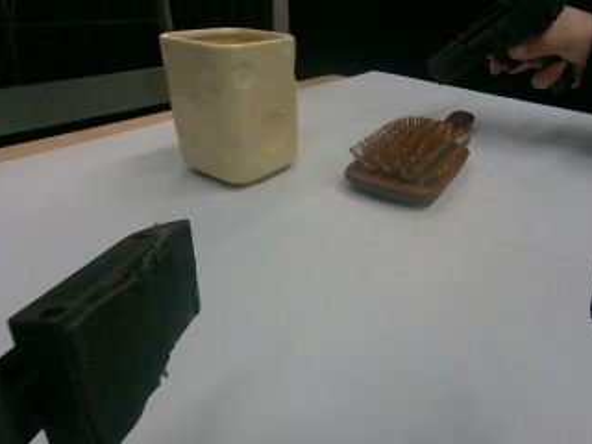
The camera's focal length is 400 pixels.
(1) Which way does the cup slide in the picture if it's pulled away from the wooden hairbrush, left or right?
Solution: left
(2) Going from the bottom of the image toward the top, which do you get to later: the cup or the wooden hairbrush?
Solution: the cup
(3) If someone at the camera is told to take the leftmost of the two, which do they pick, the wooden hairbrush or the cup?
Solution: the cup
